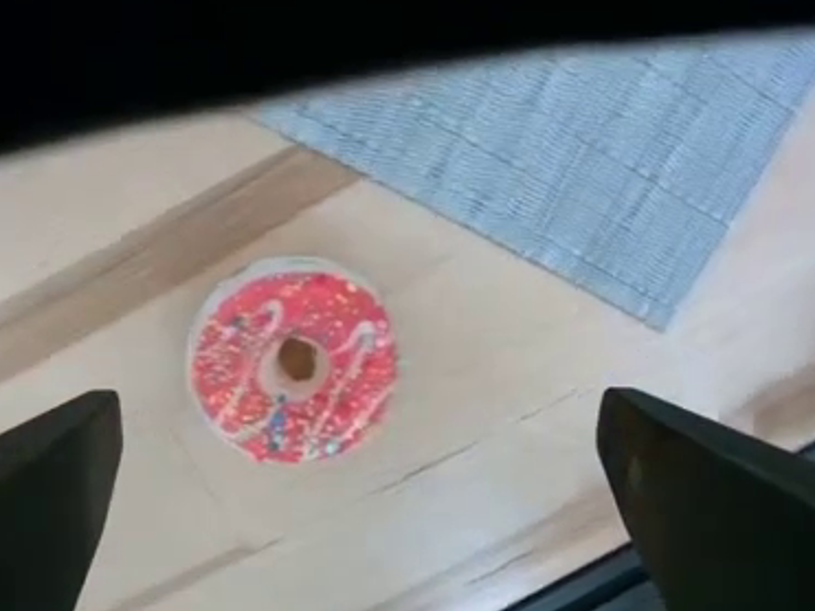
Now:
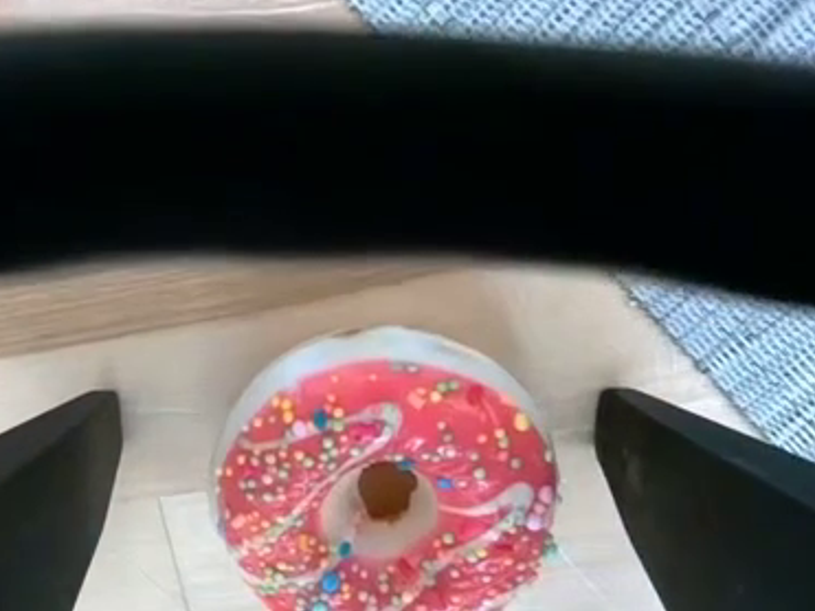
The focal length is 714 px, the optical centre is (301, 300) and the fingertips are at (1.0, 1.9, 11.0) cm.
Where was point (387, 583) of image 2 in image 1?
[312, 410]
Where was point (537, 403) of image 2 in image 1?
[360, 274]
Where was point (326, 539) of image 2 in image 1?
[267, 395]
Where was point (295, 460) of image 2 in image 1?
[230, 351]
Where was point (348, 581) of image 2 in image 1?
[289, 416]
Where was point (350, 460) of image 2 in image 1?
[261, 340]
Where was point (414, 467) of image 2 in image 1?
[302, 334]
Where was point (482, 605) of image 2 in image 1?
[372, 403]
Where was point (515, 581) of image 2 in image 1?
[384, 382]
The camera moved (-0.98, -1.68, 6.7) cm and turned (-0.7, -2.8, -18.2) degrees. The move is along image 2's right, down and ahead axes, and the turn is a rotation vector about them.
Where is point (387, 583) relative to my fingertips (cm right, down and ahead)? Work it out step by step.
Same point in image 1: (312, 410)
Lens distortion: small
Without the rotation = (312, 410) rotated by (0.7, 2.8, 18.2) degrees = (313, 405)
Disparity in y = 405 − 583 = -178 px
Pixels from centre = 405 − 300 = 105 px
Depth = (focal length × move down − pixels from centre × move ahead) ÷ disparity = (714 × (-1.68) − 105 × 6.7) ÷ (-178) = (-1199.52 − 703.5) ÷ (-178) = -1903.02 ÷ (-178) = 10.7 cm
Right of the camera = (x − centre x) × depth ÷ focal length = (387 − 301) × 10.7 ÷ 714 = 1.3 cm
Down from the camera = (y − centre y) × depth ÷ focal length = (583 − 300) × 10.7 ÷ 714 = 4.2 cm
From the fingertips = (right, down, depth) − fingertips = (1.3, 4.2, 10.7) − (1.0, 1.9, 11.0) = (0.3, 2.3, -0.3) cm
Would the fingertips close on that exact spot? no
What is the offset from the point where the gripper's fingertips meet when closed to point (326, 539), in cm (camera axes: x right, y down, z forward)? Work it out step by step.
Same point in image 1: (267, 395)
Lens distortion: small
Without the rotation = (267, 395) rotated by (0.7, 2.8, 18.2) degrees = (275, 376)
Disparity in y = 376 − 539 = -163 px
Pixels from centre = 376 − 300 = 76 px
Depth = (focal length × move down − pixels from centre × move ahead) ÷ disparity = (714 × (-1.68) − 76 × 6.7) ÷ (-163) = (-1199.52 − 509.2) ÷ (-163) = -1708.72 ÷ (-163) = 10.5 cm
Right of the camera = (x − centre x) × depth ÷ focal length = (326 − 301) × 10.5 ÷ 714 = 0.4 cm
Down from the camera = (y − centre y) × depth ÷ focal length = (539 − 300) × 10.5 ÷ 714 = 3.5 cm
From the fingertips = (right, down, depth) − fingertips = (0.4, 3.5, 10.5) − (1.0, 1.9, 11.0) = (-0.6, 1.6, -0.5) cm
Would the fingertips close on that exact spot? maybe
